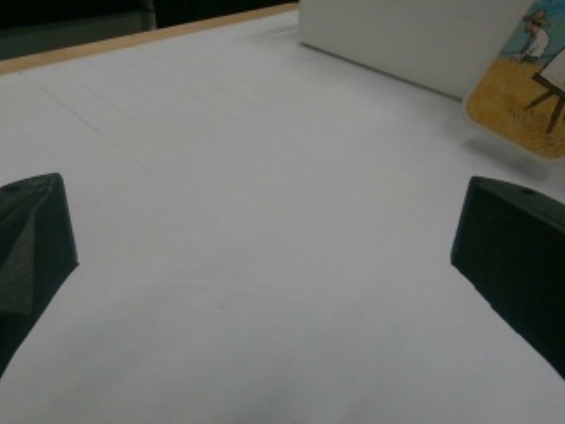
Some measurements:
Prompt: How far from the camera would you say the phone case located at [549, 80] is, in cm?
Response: Looks like 24.8 cm.

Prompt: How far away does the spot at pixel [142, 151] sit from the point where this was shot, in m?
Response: It's about 0.248 m away.

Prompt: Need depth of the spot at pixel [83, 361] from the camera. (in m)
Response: 0.137 m, roughly.

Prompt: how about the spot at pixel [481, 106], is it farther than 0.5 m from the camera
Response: No

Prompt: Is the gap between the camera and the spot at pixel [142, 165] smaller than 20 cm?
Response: No

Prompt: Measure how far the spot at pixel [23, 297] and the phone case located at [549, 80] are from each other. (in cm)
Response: Best guess: 29.3 cm.

